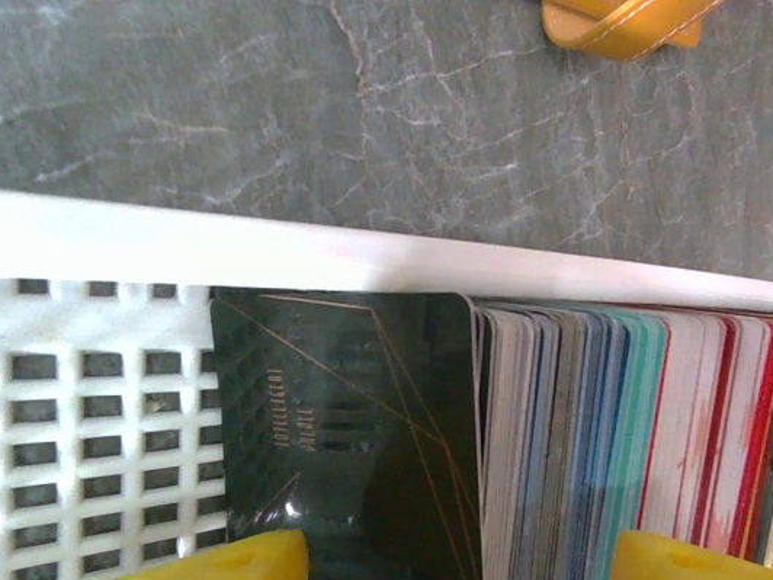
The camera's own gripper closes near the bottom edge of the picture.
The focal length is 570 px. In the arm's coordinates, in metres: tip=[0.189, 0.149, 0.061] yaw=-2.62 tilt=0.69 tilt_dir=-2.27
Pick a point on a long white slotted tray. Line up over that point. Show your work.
Long white slotted tray: at (108, 422)
Where the gripper would land: (462, 557)
Offset right in the image ≈ -0.043 m
Offset up in the image ≈ 0.020 m
Image right, in the arm's axes = (cos(yaw), sin(yaw)) = (cos(-2.62), sin(-2.62)) = (-0.867, -0.498)
Image up, in the arm's axes = (-sin(yaw), cos(yaw)) = (0.498, -0.867)
Move = offset right · image right + offset up · image up = -0.043 · (-0.867, -0.498) + 0.020 · (0.498, -0.867) = (0.047, 0.004) m
New position = tip + move = (0.189, 0.149) + (0.047, 0.004) = (0.236, 0.153) m
Distance to move = √(0.047² + 0.004²) = 0.047 m
Lined up already (within 0.02 m)? 0.047 ≥ 0.02, so no
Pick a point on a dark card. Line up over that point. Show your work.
Dark card: at (355, 438)
Where the gripper would land: (462, 557)
Offset right in the image ≈ -0.013 m
Offset up in the image ≈ 0.021 m
Image right, in the arm's axes = (cos(yaw), sin(yaw)) = (cos(-2.62), sin(-2.62)) = (-0.867, -0.498)
Image up, in the arm's axes = (-sin(yaw), cos(yaw)) = (0.498, -0.867)
Move = offset right · image right + offset up · image up = -0.013 · (-0.867, -0.498) + 0.021 · (0.498, -0.867) = (0.022, -0.012) m
New position = tip + move = (0.189, 0.149) + (0.022, -0.012) = (0.211, 0.137) m
Distance to move = √(0.022² + (-0.012)²) = 0.025 m
Lined up already (within 0.02 m)? 0.025 ≥ 0.02, so no
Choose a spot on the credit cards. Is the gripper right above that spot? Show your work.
Credit cards: at (629, 438)
Where the gripper would land: (462, 557)
Offset right in the image ≈ 0.040 m
Offset up in the image ≈ 0.012 m
Image right, in the arm's axes = (cos(yaw), sin(yaw)) = (cos(-2.62), sin(-2.62)) = (-0.867, -0.498)
Image up, in the arm's axes = (-sin(yaw), cos(yaw)) = (0.498, -0.867)
Move = offset right · image right + offset up · image up = 0.040 · (-0.867, -0.498) + 0.012 · (0.498, -0.867) = (-0.029, -0.030) m
New position = tip + move = (0.189, 0.149) + (-0.029, -0.030) = (0.160, 0.119) m
Distance to move = √((-0.029)² + (-0.030)²) = 0.042 m
Lined up (within 0.02 m)? 0.042 ≥ 0.02, so no
